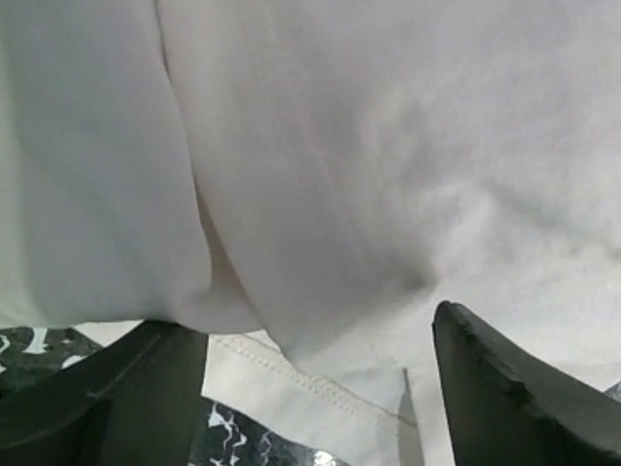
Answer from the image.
Q: What's the left-right separation from the fingertips to the white cloth @ x=525, y=75 (m)?
A: 0.043 metres to the right
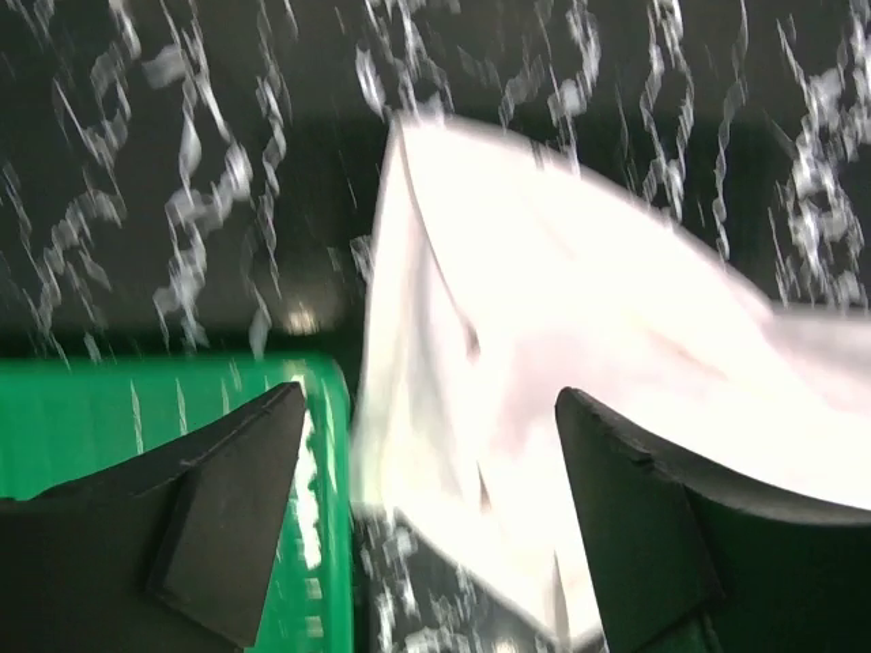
Q: What's the left-right separation from the fingertips to the white cloth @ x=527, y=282 (m)?
A: 0.055 metres to the right
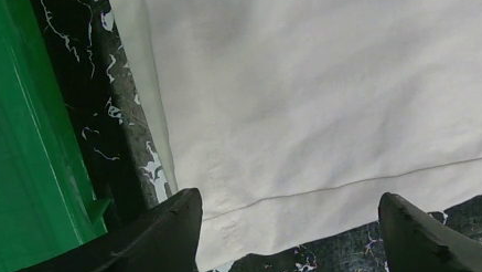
Q: What's the left-right separation from the fingertips to the green tray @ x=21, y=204 (m)?
A: 0.141 metres to the left
